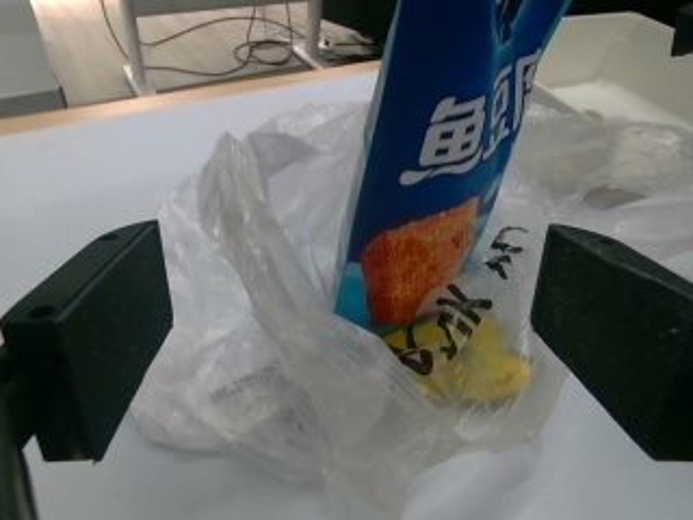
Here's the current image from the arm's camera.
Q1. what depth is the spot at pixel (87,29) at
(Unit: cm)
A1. 197.9 cm.

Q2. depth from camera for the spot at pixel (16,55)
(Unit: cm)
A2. 138.8 cm.

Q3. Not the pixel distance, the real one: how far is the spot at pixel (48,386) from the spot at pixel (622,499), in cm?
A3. 28.1 cm.

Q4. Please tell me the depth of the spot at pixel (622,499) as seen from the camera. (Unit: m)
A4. 0.249 m.

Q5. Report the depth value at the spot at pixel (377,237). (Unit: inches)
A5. 8.2 in.

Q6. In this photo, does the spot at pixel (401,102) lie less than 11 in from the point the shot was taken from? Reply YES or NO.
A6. YES.

